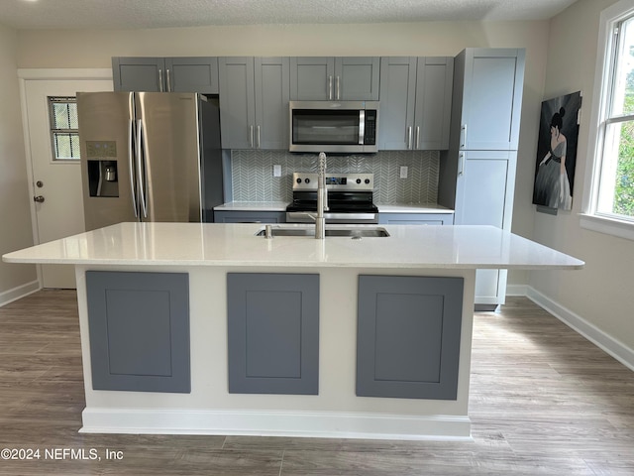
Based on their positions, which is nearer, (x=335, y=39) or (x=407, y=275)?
(x=407, y=275)

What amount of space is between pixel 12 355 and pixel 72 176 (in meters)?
1.97

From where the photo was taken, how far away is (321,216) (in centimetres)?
201

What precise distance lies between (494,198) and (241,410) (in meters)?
2.67

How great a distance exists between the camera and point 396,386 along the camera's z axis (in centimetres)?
188

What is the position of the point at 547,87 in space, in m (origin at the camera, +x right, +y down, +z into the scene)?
(2.09, -1.36, 3.79)

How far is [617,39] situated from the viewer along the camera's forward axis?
114 inches

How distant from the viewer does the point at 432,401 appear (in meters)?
1.90

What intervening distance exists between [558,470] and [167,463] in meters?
1.61

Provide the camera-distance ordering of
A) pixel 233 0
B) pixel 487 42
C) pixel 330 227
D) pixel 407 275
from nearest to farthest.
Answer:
pixel 407 275
pixel 330 227
pixel 233 0
pixel 487 42

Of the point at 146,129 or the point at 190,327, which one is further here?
the point at 146,129

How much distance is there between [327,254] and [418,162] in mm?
2642

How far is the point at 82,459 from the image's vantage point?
5.82 feet

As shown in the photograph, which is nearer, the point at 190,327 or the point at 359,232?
the point at 190,327

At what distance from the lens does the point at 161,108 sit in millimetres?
3246

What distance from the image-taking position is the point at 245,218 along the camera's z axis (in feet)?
11.9

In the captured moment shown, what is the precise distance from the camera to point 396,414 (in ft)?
6.31

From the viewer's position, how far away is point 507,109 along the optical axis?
3.41 m

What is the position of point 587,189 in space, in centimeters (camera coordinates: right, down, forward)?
(204, -36, 315)

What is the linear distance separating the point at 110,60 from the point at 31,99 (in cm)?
86

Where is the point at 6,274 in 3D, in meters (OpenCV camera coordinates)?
(-2.85, 0.33, 3.84)

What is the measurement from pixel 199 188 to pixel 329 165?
131 centimetres

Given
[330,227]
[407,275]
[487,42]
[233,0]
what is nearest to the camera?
[407,275]
